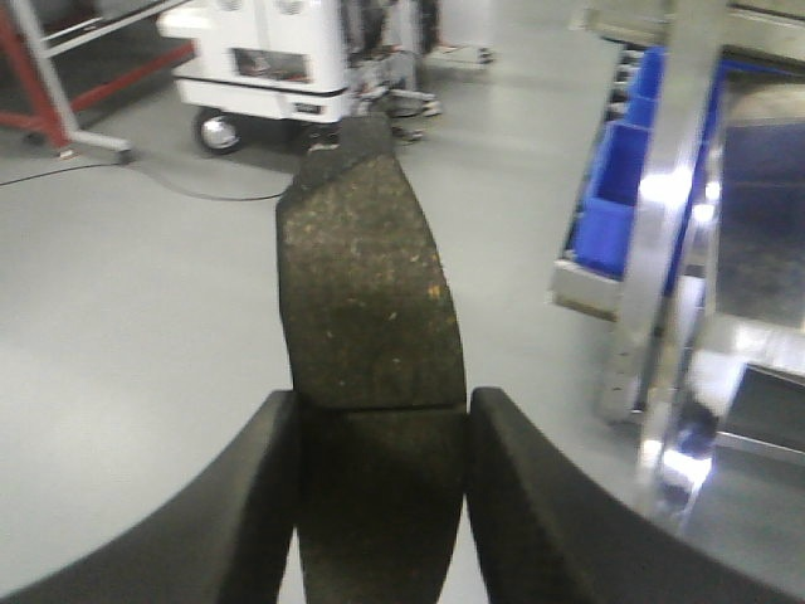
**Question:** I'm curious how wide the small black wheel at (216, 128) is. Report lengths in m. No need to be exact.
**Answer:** About 0.17 metres

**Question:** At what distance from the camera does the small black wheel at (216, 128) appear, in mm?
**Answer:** About 2345 millimetres

